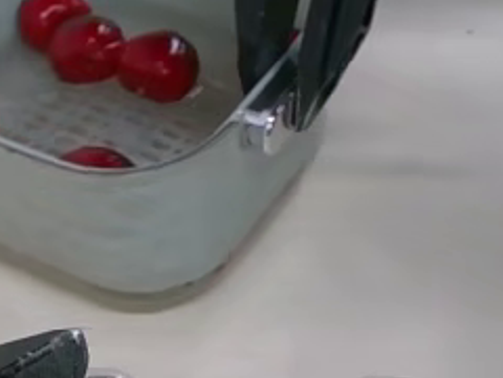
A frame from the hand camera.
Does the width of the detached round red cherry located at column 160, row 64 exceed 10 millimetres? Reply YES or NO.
YES

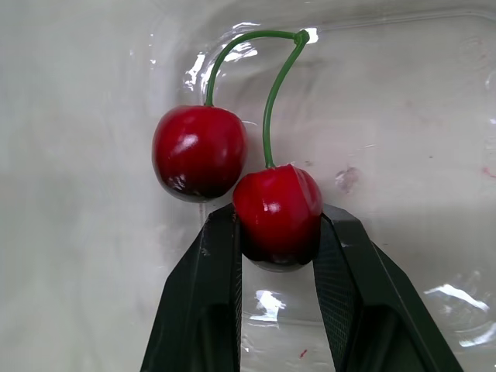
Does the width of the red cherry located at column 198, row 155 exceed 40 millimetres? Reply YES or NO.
NO

